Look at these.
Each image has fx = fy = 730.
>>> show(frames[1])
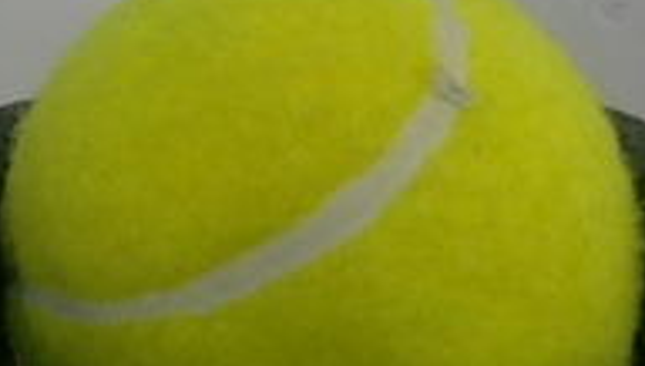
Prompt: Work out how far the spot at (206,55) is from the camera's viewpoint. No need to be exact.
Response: About 0.07 meters.

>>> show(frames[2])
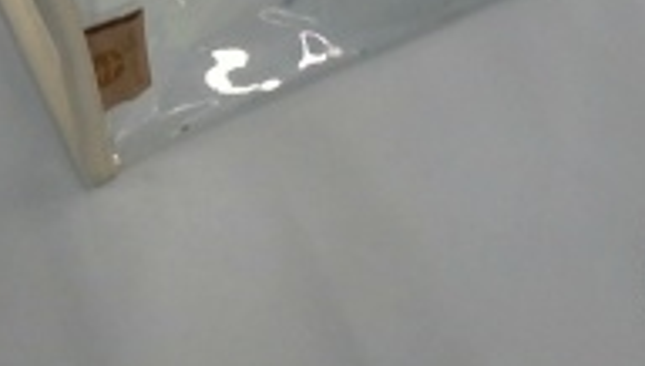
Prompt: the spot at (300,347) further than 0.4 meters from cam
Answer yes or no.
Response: No.

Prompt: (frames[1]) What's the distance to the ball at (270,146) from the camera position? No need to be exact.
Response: About 0.06 meters.

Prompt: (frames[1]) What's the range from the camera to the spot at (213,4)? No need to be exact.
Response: About 0.07 meters.

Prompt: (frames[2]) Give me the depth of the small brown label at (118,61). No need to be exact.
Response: About 0.19 meters.

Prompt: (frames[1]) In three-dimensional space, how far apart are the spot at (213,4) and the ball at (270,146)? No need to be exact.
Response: About 0.02 meters.

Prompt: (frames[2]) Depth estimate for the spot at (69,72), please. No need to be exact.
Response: About 0.18 meters.

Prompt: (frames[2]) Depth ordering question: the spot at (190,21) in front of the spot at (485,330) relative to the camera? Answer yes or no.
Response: No.

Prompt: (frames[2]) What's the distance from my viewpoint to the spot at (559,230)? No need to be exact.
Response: About 0.22 meters.

